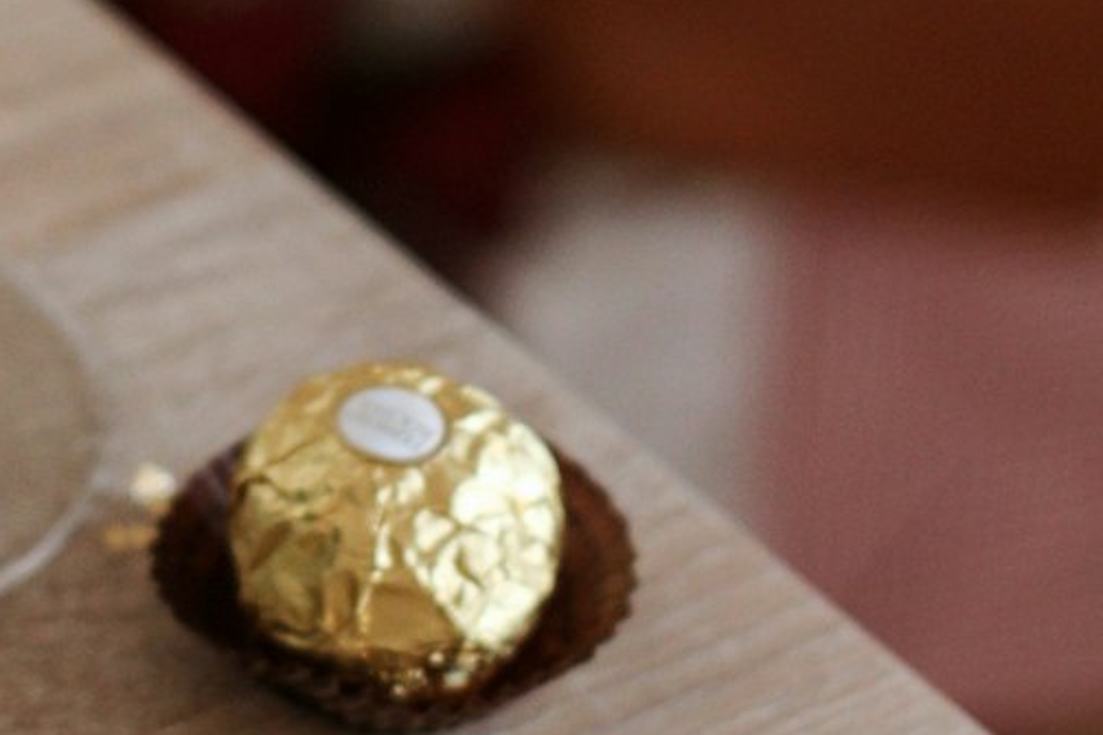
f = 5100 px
Question: Let's figure out how wide the ferrero rocher chocolate is.
Answer: 2.9 cm.

